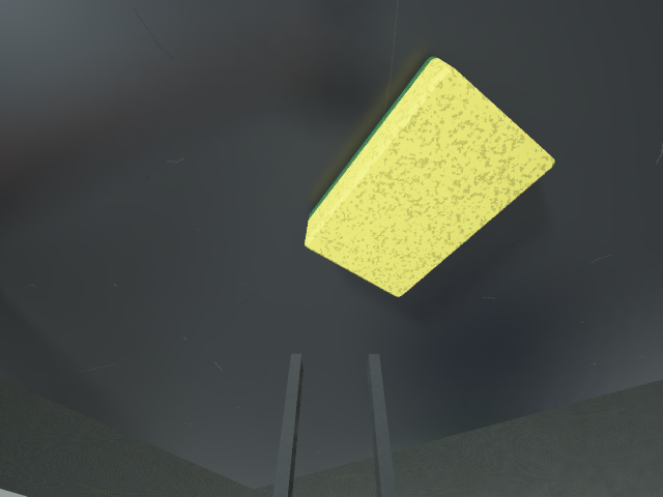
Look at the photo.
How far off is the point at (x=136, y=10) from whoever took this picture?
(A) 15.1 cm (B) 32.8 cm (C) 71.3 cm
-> A
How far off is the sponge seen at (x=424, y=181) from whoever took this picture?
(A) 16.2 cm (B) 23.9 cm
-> A
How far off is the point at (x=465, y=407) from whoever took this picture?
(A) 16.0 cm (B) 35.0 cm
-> B
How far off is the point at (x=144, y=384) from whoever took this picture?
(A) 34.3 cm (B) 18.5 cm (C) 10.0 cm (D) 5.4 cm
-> A
